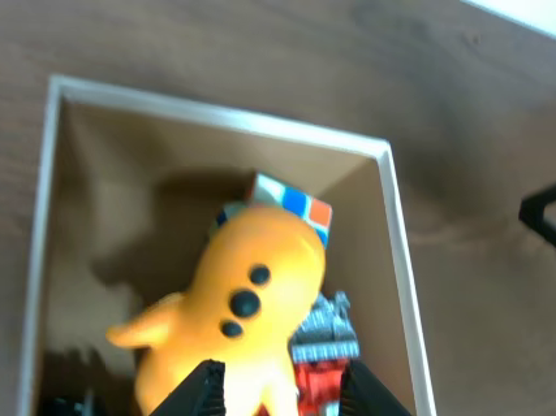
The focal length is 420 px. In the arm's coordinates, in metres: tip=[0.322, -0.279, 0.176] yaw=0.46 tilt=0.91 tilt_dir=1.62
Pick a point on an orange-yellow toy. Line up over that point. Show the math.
Orange-yellow toy: pixel (229, 320)
Spot straight below the gripper: (144, 387)
Gap right in the picture ≈ 0.024 m
Gap up in the picture ≈ 0.029 m
Picture right, in the arm's axes = (cos(yaw), sin(yaw)) = (cos(0.46), sin(0.46)) = (0.896, 0.444)
Picture up, in the arm's axes = (-sin(yaw), cos(yaw)) = (-0.444, 0.896)
Move = gap right × picture right + gap up × picture up = 0.024 × (0.896, 0.444) + 0.029 × (-0.444, 0.896) = (0.009, 0.037) m
Goal = tip + move = (0.322, -0.279) + (0.009, 0.037) = (0.331, -0.242) m
Distance to move = √(0.009² + 0.037²) = 0.038 m
Lined up before the move (within 0.02 m)? 0.038 ≥ 0.02, so no
